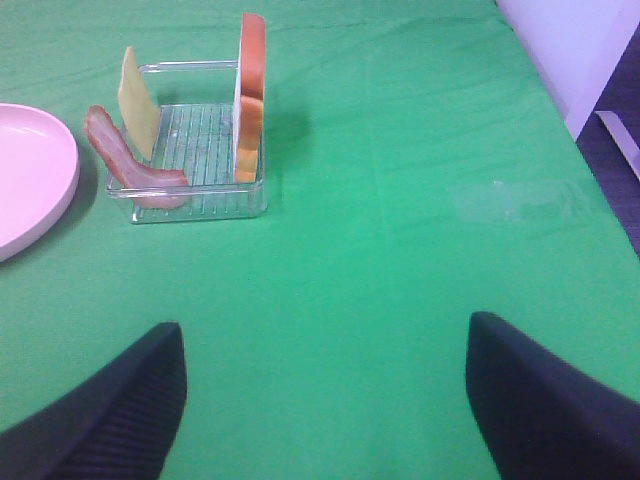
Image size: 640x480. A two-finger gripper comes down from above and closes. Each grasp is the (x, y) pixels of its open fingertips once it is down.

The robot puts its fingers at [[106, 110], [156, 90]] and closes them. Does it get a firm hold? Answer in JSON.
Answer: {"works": true}

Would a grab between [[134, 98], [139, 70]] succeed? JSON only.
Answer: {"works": false, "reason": "finger_hits_object"}

